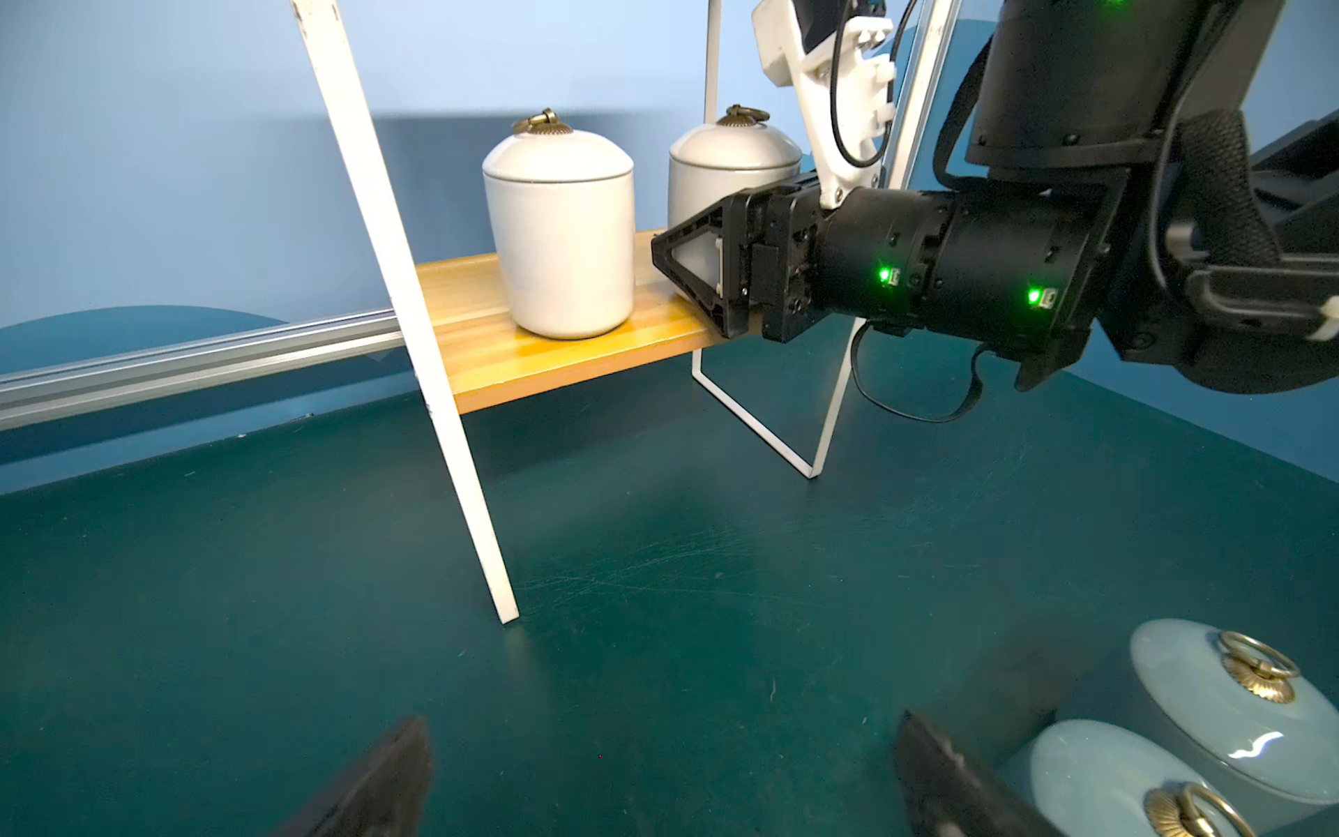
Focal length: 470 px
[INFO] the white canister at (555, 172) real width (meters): 0.070
